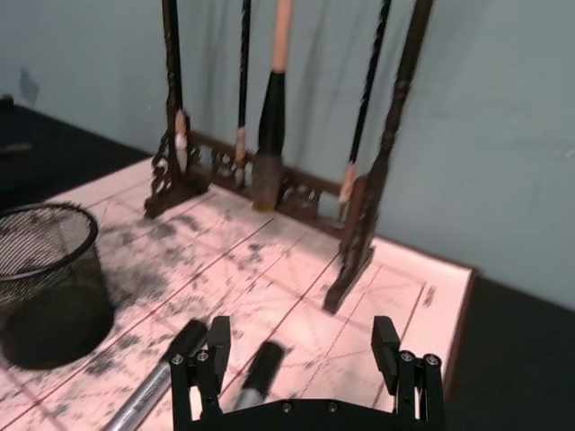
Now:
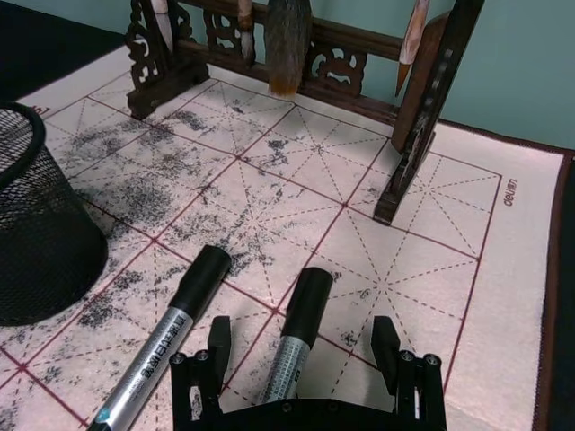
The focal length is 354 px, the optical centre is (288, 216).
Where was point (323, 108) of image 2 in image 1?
[292, 223]
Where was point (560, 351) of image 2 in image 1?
hidden
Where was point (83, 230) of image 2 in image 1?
[103, 298]
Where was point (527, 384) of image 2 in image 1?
out of view
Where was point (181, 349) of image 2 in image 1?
[164, 397]
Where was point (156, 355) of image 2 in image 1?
[146, 396]
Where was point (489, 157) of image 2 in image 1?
[416, 269]
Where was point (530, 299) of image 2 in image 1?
hidden
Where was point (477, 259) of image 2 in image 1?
hidden
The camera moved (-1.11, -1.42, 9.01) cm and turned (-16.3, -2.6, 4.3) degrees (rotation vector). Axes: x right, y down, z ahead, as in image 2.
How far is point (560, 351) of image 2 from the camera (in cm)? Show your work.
Same point in image 1: hidden, so can't triangulate
Estimated depth ≈ 19.6 cm
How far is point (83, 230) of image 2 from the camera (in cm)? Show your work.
Same point in image 1: (103, 298)
Lens distortion: small
Without the rotation = (103, 298) rotated by (16.3, 2.6, -4.3) degrees = (131, 208)
Parallax in x = 131 - 83 = 48 px
Pixels from centre = 131 - 288 = -157 px
Depth = (focal length · move right - pixels from centre · move ahead) / parallax = (354 · (-1.11) - (-157) · 9.01) / 48 = (-392.94 - (-1414.57)) / 48 = 1021.63 / 48 = 21.3 cm
